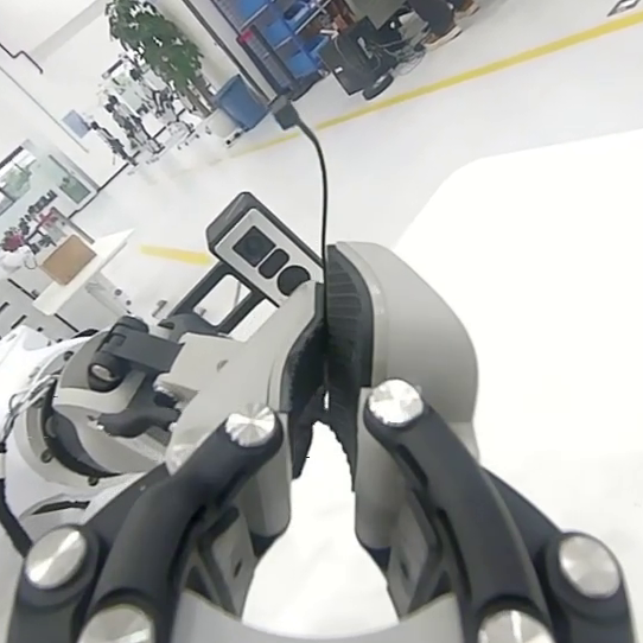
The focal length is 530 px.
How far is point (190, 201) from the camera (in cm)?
478.5
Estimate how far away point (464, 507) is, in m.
0.073
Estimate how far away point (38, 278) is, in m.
3.095
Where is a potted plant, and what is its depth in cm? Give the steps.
Location: (152, 42)
Endpoints: (108, 5), (210, 88)
Span in pixels = √((210 − 108)² + (88 − 5)²) = 132 px
True span ≈ 120.0 cm
Distance = focal length × true span ÷ span in pixels = 530 × 120.0 ÷ 132 = 481.8 cm
